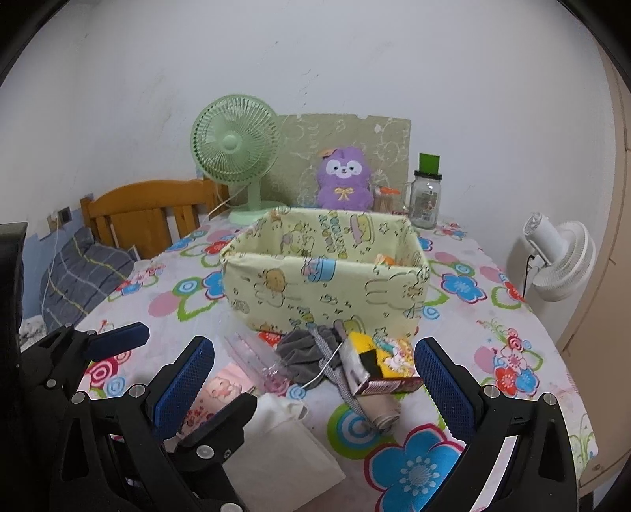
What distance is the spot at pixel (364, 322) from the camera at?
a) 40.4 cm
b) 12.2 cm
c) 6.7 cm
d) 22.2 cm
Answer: d
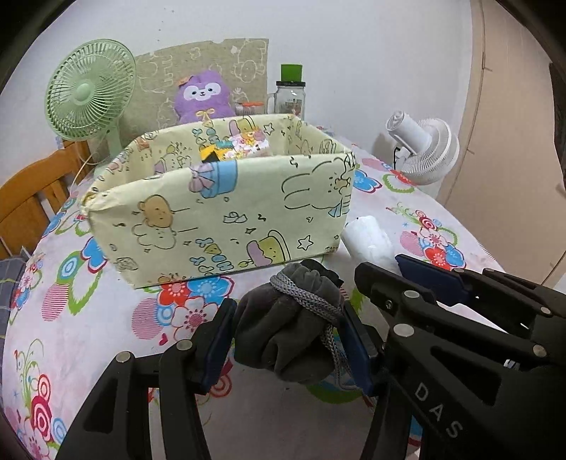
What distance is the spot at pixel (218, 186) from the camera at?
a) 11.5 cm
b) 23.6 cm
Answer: a
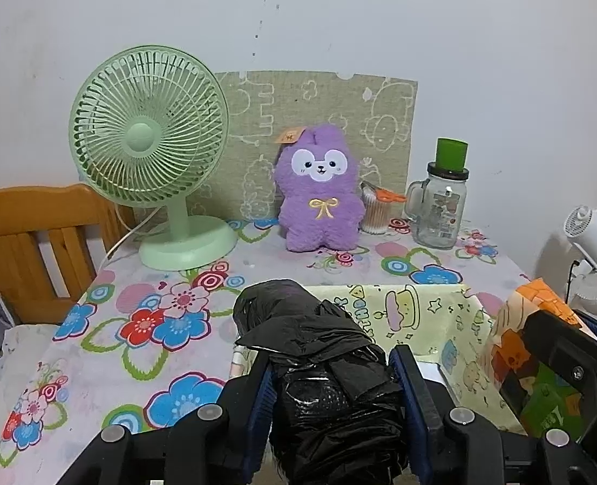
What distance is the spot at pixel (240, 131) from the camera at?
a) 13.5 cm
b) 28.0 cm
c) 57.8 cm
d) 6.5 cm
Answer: c
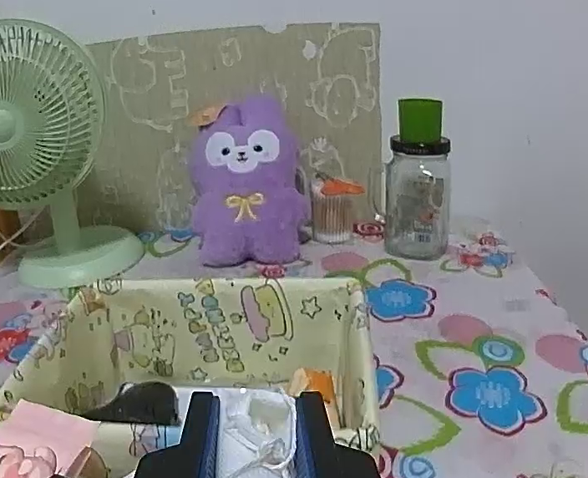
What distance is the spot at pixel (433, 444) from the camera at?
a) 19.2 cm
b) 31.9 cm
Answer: b
